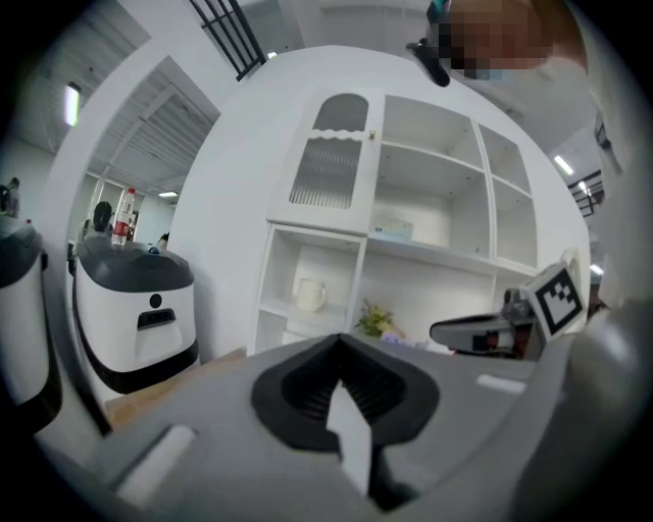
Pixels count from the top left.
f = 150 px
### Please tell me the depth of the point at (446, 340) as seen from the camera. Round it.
Roughly 15 centimeters.

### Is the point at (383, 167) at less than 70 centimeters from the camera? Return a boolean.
true

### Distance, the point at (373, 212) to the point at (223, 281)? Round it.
It comes to 83 centimeters.

